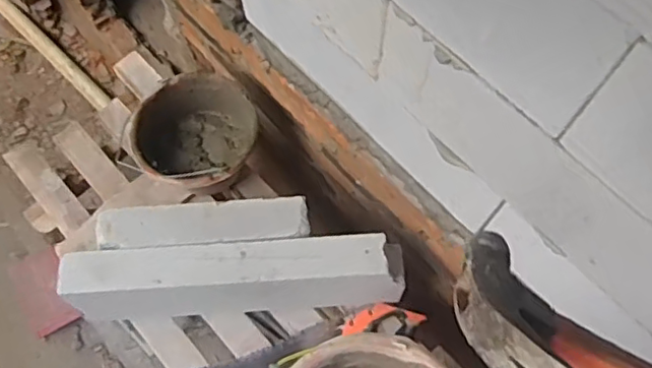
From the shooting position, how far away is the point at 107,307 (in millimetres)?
1273

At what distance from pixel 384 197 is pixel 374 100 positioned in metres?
0.272

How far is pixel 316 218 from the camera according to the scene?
1656 millimetres

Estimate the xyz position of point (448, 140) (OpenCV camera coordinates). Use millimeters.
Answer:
(176, -62, 915)

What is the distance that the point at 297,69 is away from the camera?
4.017 ft

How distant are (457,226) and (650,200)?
48.0 centimetres

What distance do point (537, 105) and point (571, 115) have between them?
1.67 inches

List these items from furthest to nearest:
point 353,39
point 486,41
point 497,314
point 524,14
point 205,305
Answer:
point 205,305 → point 353,39 → point 486,41 → point 524,14 → point 497,314

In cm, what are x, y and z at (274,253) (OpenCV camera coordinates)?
(-9.1, 12.3, 112.4)

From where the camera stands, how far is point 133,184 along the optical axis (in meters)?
1.380

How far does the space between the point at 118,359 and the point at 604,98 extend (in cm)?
258.5

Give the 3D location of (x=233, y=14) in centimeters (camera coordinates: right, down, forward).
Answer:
(-18.4, -33.6, 125.9)

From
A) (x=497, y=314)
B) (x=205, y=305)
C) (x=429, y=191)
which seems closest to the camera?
(x=497, y=314)

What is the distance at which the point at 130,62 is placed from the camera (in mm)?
1562

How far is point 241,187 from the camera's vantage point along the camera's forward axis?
1.403 meters

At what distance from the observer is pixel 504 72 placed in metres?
0.701

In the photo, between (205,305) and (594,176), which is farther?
(205,305)

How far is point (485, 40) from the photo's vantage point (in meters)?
0.688

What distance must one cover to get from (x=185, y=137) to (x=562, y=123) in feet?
2.967

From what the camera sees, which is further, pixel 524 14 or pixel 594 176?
pixel 594 176

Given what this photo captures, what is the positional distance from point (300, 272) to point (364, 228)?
1.487ft

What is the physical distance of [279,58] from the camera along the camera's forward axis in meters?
1.236

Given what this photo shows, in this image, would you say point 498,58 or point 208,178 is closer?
point 498,58
